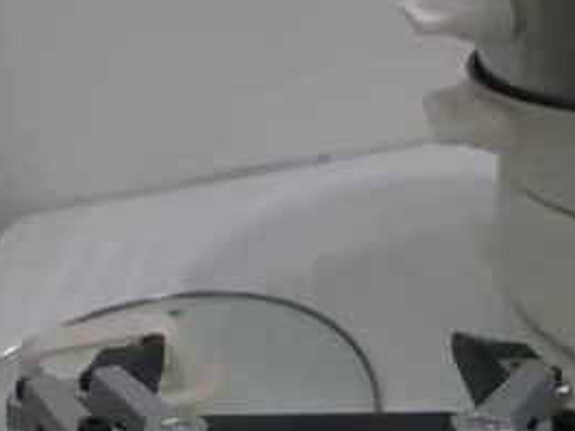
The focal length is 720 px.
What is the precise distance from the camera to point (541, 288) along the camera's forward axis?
38.9cm

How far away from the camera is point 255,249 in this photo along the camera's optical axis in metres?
0.59

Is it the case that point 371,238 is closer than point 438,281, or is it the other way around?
point 438,281

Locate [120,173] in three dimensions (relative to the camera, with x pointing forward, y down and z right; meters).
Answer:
(0.751, -0.045, -0.176)

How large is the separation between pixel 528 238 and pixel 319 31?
38.0cm

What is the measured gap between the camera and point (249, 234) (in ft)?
2.04

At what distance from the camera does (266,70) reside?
2.341 feet

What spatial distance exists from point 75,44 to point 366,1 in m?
0.29

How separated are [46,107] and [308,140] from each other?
0.27 meters

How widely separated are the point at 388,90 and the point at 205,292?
316 millimetres

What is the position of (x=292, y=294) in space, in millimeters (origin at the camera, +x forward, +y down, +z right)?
(514, 56, 3)

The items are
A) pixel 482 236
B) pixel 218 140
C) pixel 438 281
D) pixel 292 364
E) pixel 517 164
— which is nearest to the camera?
pixel 517 164

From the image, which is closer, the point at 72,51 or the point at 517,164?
the point at 517,164

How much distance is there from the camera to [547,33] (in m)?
0.32

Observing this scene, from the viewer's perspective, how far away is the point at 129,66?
707 millimetres

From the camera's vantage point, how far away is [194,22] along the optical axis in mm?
692

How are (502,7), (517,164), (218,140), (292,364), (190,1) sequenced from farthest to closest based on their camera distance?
(218,140), (190,1), (292,364), (517,164), (502,7)

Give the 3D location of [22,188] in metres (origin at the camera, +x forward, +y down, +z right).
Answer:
(0.754, -0.029, -0.282)

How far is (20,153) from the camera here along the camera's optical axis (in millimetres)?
738

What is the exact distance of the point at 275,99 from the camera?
72.5cm

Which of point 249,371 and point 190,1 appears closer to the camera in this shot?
point 249,371

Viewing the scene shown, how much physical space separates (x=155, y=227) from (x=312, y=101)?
20.5 cm

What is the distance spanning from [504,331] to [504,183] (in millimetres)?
91
